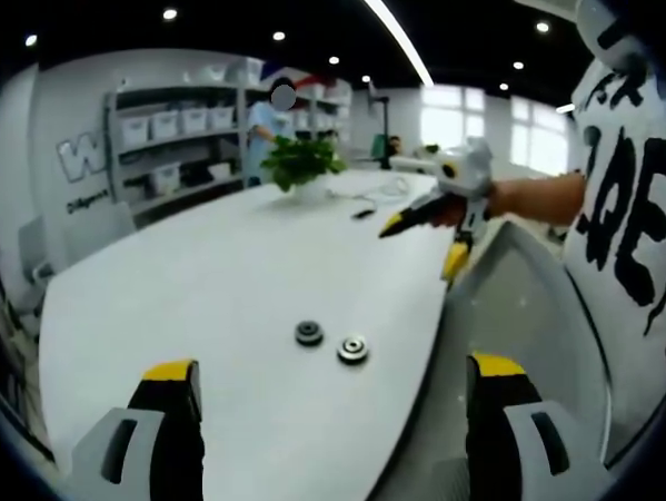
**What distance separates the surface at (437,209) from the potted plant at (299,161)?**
about 0.691 m

